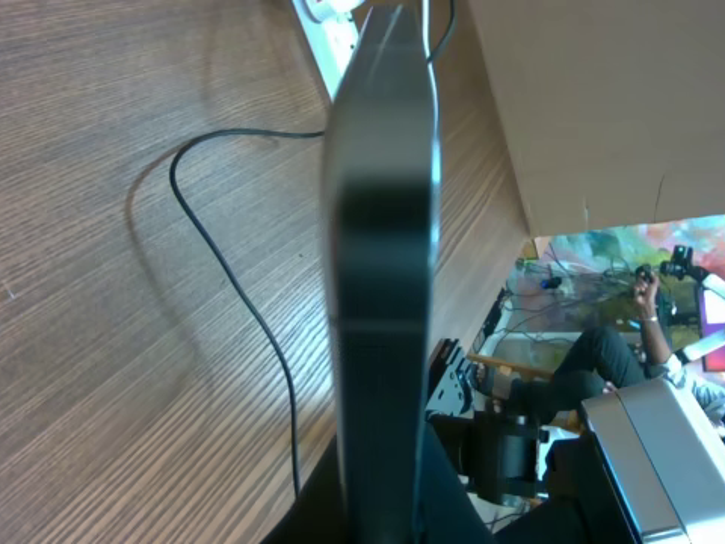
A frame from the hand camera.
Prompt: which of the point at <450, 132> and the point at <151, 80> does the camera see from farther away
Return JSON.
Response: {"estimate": "point at <450, 132>"}

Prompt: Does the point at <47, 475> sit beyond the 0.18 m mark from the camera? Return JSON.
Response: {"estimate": true}

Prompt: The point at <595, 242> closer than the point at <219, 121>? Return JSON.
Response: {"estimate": false}

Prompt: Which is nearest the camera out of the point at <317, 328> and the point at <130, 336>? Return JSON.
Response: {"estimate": "point at <130, 336>"}

